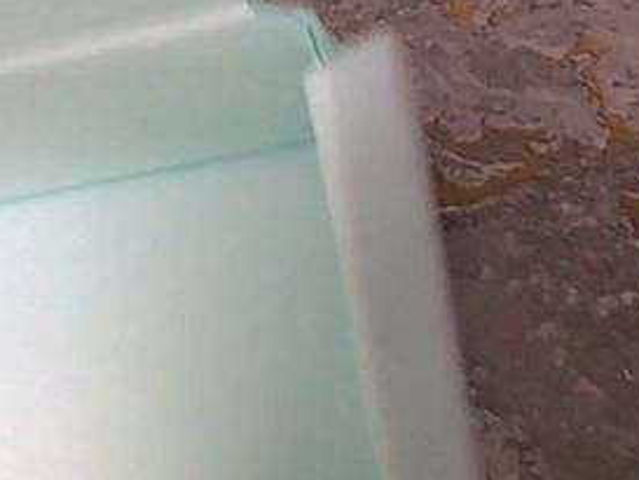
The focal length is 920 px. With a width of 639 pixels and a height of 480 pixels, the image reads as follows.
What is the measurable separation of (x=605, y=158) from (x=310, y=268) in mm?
36

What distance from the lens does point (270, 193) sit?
11.1 centimetres

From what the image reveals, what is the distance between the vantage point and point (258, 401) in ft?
0.362

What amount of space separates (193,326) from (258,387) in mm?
11

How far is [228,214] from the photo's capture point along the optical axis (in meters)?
0.112

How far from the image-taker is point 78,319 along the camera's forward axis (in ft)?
0.381

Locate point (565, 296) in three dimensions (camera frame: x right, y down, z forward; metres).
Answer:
(0.028, 0.006, 0.102)

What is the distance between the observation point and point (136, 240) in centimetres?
11.4

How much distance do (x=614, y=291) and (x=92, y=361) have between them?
2.47 inches

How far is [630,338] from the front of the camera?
99 millimetres

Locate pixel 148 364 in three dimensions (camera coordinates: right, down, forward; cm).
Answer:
(-2.0, 1.5, 11.4)

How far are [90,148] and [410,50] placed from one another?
3.9cm

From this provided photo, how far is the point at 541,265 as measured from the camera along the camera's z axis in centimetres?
10.2

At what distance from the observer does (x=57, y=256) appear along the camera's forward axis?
0.384 ft

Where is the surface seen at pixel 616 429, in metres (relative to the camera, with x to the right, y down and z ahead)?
(0.033, 0.021, 0.100)

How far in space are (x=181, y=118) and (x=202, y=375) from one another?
30 mm

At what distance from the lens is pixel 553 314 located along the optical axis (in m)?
0.102
